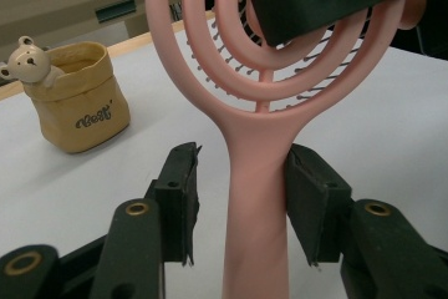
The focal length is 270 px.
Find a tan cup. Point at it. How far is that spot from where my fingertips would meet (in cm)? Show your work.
Where the fingertips would meet: at (234, 167), depth ≈ 11.4 cm
Tan cup: at (82, 109), depth ≈ 23.6 cm
Ahead = object depth - fingertip depth = 23.6 - 11.4 = 12.2 cm
Right of the fingertips ≈ -12.3 cm
Down from the fingertips ≈ -4.3 cm
Straight-line distance = √(ahead² + right² + down²) = √(12.2² + (-12.3)² + (-4.3)²) = 17.8 cm
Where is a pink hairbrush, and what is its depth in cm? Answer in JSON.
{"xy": [260, 131], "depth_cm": 8.4}
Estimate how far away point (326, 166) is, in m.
0.081
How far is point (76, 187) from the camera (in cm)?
23.3
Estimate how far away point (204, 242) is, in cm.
18.8
